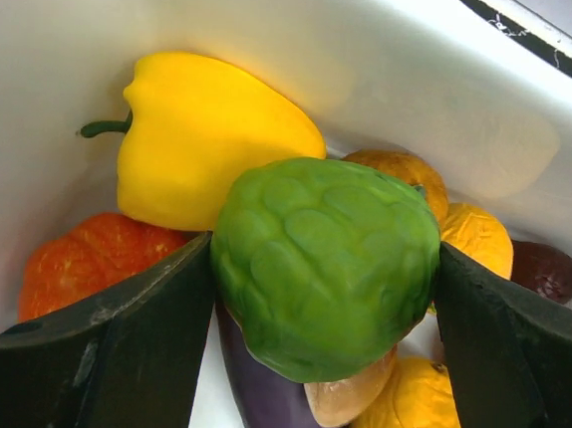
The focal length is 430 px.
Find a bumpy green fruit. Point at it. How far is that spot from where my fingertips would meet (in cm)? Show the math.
Where the fingertips would meet: pixel (324, 250), depth ≈ 14.9 cm
Bumpy green fruit: pixel (327, 236), depth ≈ 10.7 cm
Ahead = object depth − fingertip depth = 10.7 − 14.9 = -4.2 cm
Right of the fingertips ≈ 0.1 cm
Down from the fingertips ≈ -0.9 cm
Distance = √(ahead² + right² + down²) = √((-4.2)² + 0.1² + (-0.9)²) = 4.3 cm
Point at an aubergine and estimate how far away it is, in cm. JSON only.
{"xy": [271, 400], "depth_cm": 19.1}
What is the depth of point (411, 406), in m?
0.194
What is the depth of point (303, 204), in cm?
11.1
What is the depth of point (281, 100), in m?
0.173
